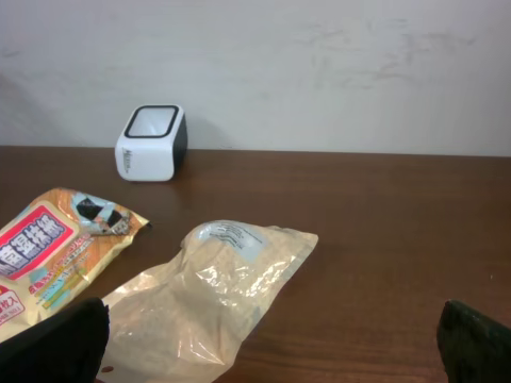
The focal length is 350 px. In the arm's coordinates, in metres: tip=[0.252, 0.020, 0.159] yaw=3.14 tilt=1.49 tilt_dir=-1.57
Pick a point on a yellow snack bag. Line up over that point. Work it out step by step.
Yellow snack bag: at (11, 278)
Spot straight below the gripper: below the picture
Gap right in the picture ~ -0.233 m
Gap up in the picture ~ 0.159 m
Picture right, in the arm's axes = (cos(yaw), sin(yaw)) = (cos(3.14), sin(3.14)) = (-1.000, 0.002)
Picture up, in the arm's axes = (-sin(yaw), cos(yaw)) = (-0.002, -1.000)
Move = gap right * picture right + gap up * picture up = -0.233 * (-1.000, 0.002) + 0.159 * (-0.002, -1.000) = (0.233, -0.159) m
Goal = tip + move = (0.252, 0.020) + (0.233, -0.159) = (0.485, -0.139) m
Length of the move = sqrt(0.233**2 + (-0.159)**2) = 0.282 m
Lined up already (within 0.02 m)? 0.282 >= 0.02, so no
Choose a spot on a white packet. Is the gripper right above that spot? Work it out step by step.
White packet: at (187, 309)
Spot straight below the gripper: below the picture
Gap right in the picture ~ -0.074 m
Gap up in the picture ~ 0.137 m
Picture right, in the arm's axes = (cos(yaw), sin(yaw)) = (cos(3.14), sin(3.14)) = (-1.000, 0.002)
Picture up, in the arm's axes = (-sin(yaw), cos(yaw)) = (-0.002, -1.000)
Move = gap right * picture right + gap up * picture up = -0.074 * (-1.000, 0.002) + 0.137 * (-0.002, -1.000) = (0.074, -0.137) m
Goal = tip + move = (0.252, 0.020) + (0.074, -0.137) = (0.326, -0.117) m
Length of the move = sqrt(0.074**2 + (-0.137)**2) = 0.156 m
Lined up (within 0.02 m)? 0.156 >= 0.02, so no
